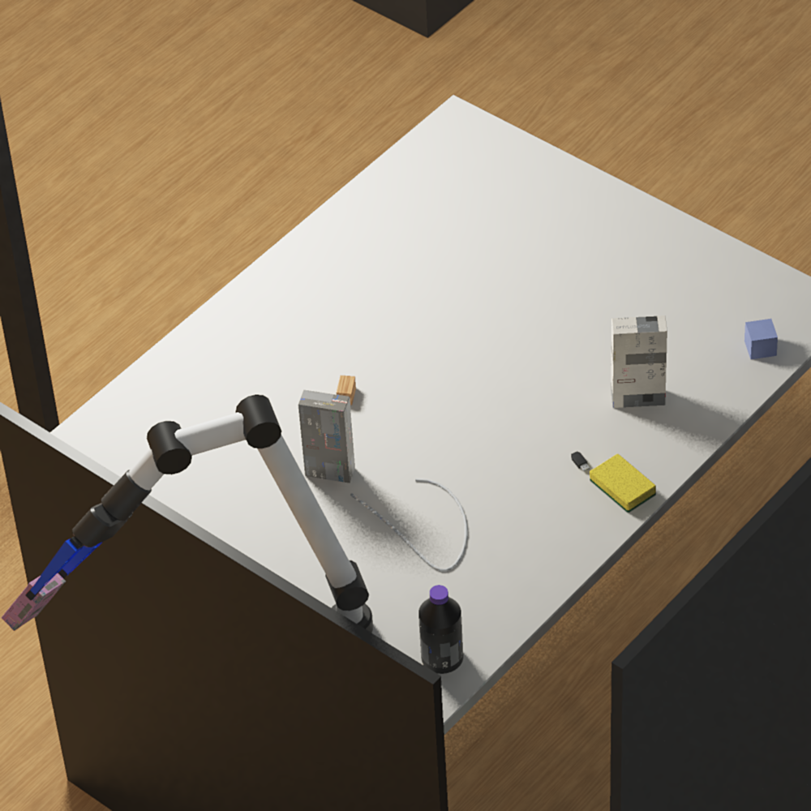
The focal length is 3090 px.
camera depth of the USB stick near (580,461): 5.26 m
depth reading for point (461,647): 4.96 m
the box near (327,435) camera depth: 5.19 m
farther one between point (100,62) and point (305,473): point (100,62)
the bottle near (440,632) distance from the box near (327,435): 0.46 m
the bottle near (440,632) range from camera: 4.90 m
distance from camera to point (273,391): 5.42 m
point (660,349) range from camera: 5.26 m
